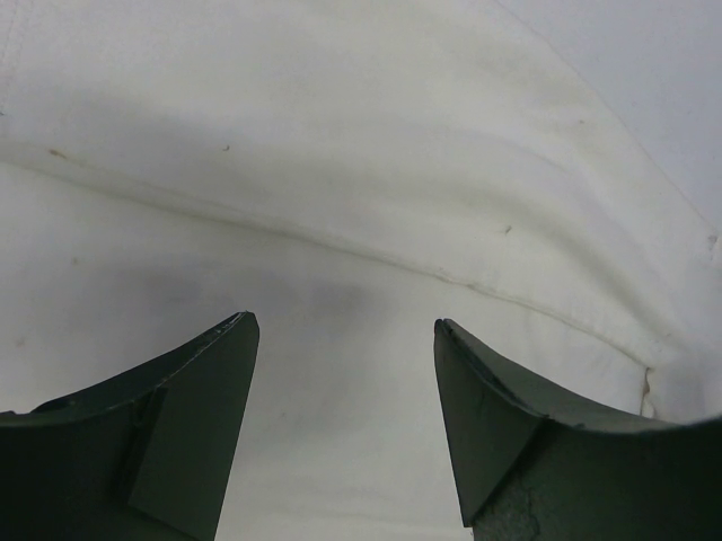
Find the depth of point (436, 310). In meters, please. I'd estimate 0.219 m.
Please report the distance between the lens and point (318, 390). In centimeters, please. That's 19.8 cm.
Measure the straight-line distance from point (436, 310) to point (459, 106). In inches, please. About 3.8 in, straight-line.
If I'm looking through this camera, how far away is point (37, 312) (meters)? The depth is 0.143 m.
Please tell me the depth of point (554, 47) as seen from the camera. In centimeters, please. The depth is 22.2 cm.
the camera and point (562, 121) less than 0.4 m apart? Yes.
